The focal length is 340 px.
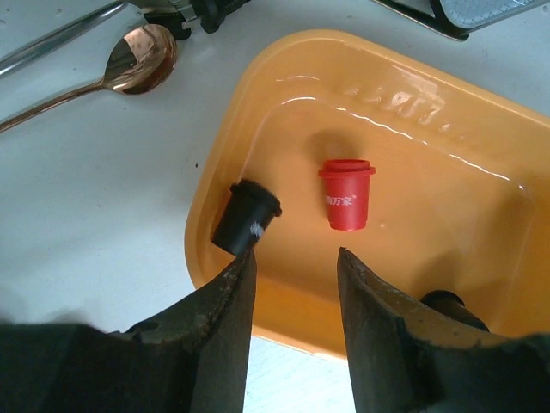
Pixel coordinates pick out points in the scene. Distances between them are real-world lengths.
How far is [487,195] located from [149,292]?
0.252m

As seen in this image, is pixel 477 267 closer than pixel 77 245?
No

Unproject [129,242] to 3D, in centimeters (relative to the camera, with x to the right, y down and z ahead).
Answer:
(-9.9, 2.3, 22.6)

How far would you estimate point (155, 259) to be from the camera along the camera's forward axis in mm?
228

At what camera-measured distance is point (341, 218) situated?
0.213 m

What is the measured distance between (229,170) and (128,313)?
4.80 inches

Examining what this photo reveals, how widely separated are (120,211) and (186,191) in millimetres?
46

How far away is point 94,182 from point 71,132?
3.6 cm

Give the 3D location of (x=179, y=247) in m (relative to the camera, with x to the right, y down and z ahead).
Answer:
(-0.066, 0.027, 0.229)

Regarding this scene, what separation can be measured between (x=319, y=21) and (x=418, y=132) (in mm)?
105

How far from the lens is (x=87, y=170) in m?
0.223

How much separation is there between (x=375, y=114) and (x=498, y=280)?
15.3 cm

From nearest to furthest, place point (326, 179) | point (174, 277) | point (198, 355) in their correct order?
point (198, 355) < point (326, 179) < point (174, 277)

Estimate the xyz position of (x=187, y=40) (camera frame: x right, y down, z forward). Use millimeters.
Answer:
(-60, -114, 227)

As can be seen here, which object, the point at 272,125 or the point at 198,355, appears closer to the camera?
the point at 198,355

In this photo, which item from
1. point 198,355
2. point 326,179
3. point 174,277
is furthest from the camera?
point 174,277

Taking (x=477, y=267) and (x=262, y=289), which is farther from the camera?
(x=477, y=267)

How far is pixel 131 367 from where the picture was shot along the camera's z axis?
43 millimetres

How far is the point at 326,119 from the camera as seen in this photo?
0.233m

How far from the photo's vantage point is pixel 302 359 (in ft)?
0.781

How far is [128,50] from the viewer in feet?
0.700

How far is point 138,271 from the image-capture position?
227 mm

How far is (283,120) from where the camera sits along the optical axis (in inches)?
9.05
